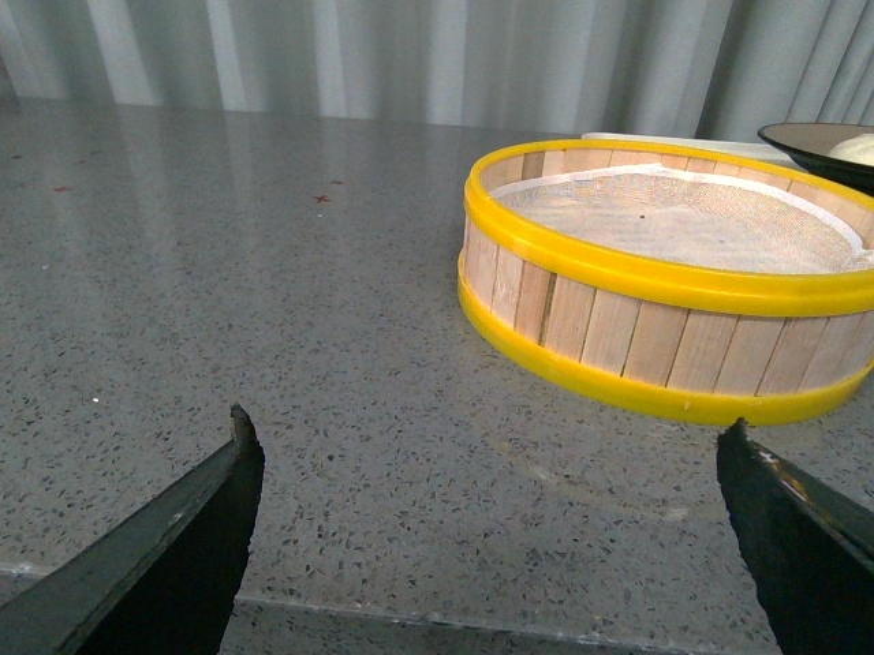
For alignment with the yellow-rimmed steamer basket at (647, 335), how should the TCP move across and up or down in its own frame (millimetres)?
Right 75 mm, down 38 mm
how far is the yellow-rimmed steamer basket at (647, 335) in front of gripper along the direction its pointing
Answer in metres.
0.108 m
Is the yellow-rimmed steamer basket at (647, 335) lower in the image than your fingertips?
No
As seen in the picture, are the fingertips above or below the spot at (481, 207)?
Below
